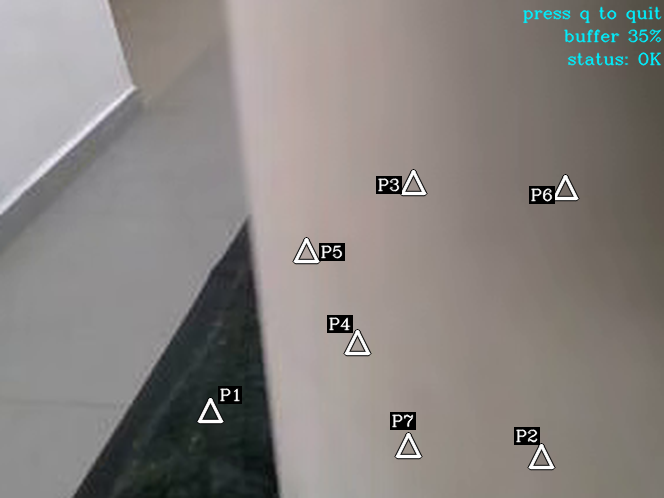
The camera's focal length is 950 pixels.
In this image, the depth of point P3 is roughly 6 cm.
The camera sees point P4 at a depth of 6 cm.
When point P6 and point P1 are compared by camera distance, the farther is point P1.
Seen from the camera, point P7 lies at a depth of 6 cm.
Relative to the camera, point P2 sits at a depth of 6 cm.
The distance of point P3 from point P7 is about 2 cm.
